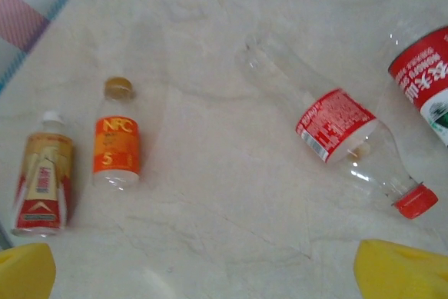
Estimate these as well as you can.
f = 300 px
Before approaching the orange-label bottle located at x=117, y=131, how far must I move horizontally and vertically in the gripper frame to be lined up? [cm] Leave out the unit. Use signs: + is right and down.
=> [-10.5, 8.3]
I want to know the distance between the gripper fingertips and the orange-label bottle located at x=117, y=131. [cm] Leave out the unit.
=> 31.4
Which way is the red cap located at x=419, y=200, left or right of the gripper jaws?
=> right
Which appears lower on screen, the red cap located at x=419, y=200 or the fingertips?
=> the fingertips
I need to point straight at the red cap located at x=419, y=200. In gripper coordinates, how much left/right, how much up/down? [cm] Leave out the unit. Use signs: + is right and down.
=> [18.1, 7.9]
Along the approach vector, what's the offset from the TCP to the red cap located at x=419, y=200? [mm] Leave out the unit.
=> 135
